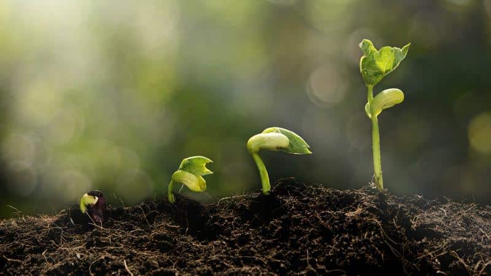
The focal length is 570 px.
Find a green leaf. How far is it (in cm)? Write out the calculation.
Pixel: (293, 143)
Edges: (269, 127), (310, 153)
Size in pixels = √((310 − 269)² + (153 − 127)²) = 49 px
Actual size ≈ 2.7 cm
Depth = focal length × actual size ÷ size in pixels = 570 × 2.7 ÷ 49 = 31.4 cm
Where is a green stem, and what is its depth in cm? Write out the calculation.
Pixel: (376, 145)
Edges: (370, 85), (380, 189)
Size in pixels = √((380 − 370)² + (189 − 85)²) = 104 px
Actual size ≈ 6.0 cm
Depth = focal length × actual size ÷ size in pixels = 570 × 6.0 ÷ 104 = 32.9 cm
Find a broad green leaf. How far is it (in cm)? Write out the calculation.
Pixel: (379, 61)
Edges: (360, 71), (410, 44)
Size in pixels = √((410 − 360)² + (71 − 44)²) = 57 px
Actual size ≈ 3.1 cm
Depth = focal length × actual size ÷ size in pixels = 570 × 3.1 ÷ 57 = 31.0 cm
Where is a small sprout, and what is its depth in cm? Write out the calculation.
Pixel: (384, 98)
Edges: (377, 186), (380, 48)
Size in pixels = √((380 − 377)² + (186 − 48)²) = 138 px
Actual size ≈ 7.7 cm
Depth = focal length × actual size ÷ size in pixels = 570 × 7.7 ÷ 138 = 31.8 cm
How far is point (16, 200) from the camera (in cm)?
42.2
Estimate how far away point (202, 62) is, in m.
0.42
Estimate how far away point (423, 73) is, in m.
0.39
